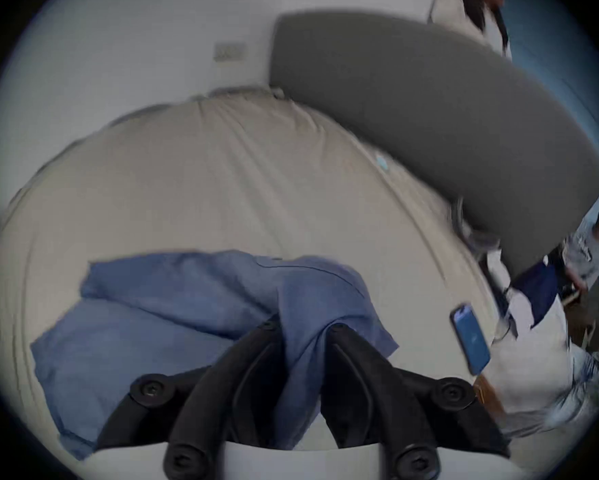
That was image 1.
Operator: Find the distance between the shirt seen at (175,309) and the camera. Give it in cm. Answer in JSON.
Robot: {"answer_cm": 21.4}
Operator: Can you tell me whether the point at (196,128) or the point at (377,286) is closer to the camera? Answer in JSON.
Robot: {"answer": "point at (377,286)"}
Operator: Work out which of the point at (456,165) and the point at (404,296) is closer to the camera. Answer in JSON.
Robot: {"answer": "point at (404,296)"}
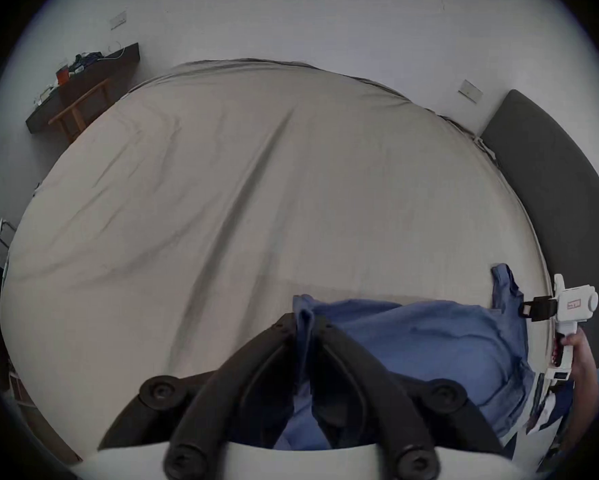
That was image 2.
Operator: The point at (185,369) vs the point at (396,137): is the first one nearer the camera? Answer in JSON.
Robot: {"answer": true}
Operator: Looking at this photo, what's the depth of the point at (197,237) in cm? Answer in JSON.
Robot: {"answer_cm": 22.7}
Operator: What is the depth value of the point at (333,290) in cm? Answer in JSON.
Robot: {"answer_cm": 22.6}
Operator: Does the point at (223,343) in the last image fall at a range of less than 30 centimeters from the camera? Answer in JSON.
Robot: {"answer": true}
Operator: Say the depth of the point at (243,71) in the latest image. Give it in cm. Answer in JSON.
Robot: {"answer_cm": 57.7}
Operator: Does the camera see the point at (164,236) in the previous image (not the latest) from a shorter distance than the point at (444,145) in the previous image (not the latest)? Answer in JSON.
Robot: {"answer": true}
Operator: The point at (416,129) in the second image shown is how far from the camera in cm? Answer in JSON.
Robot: {"answer_cm": 52.9}
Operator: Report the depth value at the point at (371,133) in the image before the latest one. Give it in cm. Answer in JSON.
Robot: {"answer_cm": 57.0}
